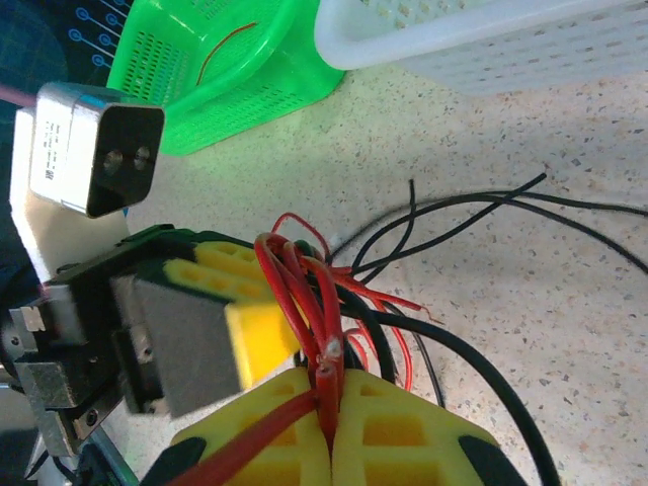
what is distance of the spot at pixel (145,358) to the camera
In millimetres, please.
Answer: Approximately 152 millimetres.
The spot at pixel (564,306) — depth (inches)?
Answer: Approximately 8 inches.
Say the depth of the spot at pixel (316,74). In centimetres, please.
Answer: Approximately 32 centimetres.
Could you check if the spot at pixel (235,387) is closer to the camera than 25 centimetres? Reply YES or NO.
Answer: YES.
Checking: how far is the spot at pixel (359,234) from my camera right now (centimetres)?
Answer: Approximately 29 centimetres.
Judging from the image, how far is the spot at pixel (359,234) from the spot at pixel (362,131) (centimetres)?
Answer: Approximately 9 centimetres.
